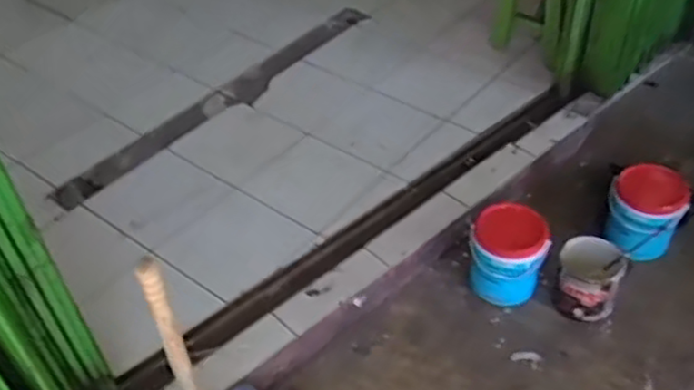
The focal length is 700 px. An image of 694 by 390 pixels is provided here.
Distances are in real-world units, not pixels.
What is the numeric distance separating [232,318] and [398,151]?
2.175 ft

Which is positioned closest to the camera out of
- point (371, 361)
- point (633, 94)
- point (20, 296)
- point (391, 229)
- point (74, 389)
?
point (20, 296)

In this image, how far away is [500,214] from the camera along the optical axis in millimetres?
1714

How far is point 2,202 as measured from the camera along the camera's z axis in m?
1.107

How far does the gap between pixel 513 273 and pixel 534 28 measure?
101.3 centimetres

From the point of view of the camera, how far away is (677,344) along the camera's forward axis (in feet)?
5.355

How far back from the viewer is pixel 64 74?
2.519 metres

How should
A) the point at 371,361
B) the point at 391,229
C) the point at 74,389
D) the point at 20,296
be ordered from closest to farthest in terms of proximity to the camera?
1. the point at 20,296
2. the point at 74,389
3. the point at 371,361
4. the point at 391,229

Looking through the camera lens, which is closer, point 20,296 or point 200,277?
point 20,296

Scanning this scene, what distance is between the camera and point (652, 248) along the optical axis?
173.5cm

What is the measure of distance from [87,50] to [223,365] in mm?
1449

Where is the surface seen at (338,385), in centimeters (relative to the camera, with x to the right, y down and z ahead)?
(-1.9, 43.0, 156.3)

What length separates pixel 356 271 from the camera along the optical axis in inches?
67.52

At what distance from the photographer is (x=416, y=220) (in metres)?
1.804

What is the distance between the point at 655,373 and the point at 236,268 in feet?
3.387

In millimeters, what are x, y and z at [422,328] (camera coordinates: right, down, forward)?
(185, 327, 1688)

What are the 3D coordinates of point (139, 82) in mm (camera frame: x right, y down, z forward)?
(-699, -378, 2395)

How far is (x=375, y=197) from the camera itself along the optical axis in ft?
6.394

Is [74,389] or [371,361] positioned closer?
[74,389]

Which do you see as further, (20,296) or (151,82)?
(151,82)

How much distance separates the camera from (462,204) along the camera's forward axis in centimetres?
187.7

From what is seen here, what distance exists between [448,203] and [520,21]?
794 millimetres

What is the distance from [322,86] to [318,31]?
0.745ft
